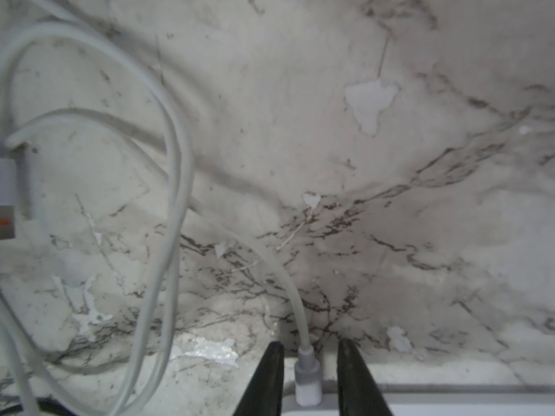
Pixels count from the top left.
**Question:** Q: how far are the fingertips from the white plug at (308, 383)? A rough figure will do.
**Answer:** 1 cm

